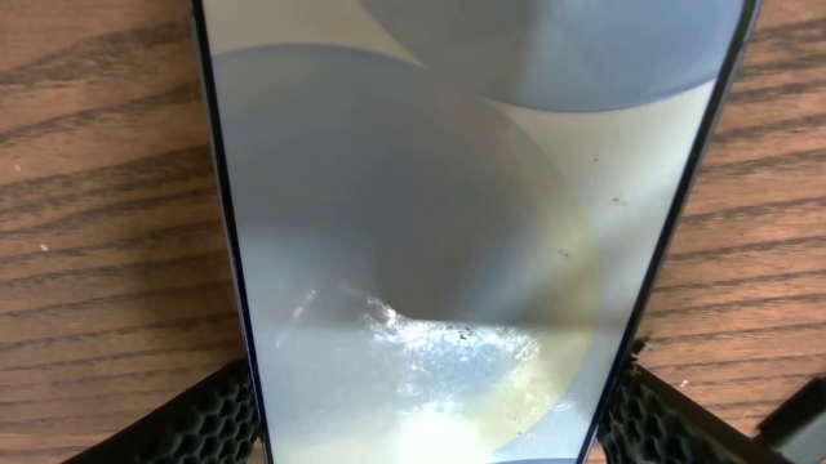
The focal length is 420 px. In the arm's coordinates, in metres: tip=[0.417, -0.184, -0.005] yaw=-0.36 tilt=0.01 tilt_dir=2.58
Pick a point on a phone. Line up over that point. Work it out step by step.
Phone: at (460, 139)
Where the gripper would land: (409, 380)
Offset right in the image ≈ 0.007 m
Offset up in the image ≈ 0.057 m
Image right, in the arm's axes = (cos(yaw), sin(yaw)) = (cos(-0.36), sin(-0.36)) = (0.936, -0.352)
Image up, in the arm's axes = (-sin(yaw), cos(yaw)) = (0.352, 0.936)
Move = offset right × image right + offset up × image up = 0.007 × (0.936, -0.352) + 0.057 × (0.352, 0.936) = (0.027, 0.051) m
New position = tip + move = (0.417, -0.184) + (0.027, 0.051) = (0.444, -0.133) m
Distance to move = √(0.027² + 0.051²) = 0.058 m
Lined up before moving (within 0.02 m)? 0.058 ≥ 0.02, so no
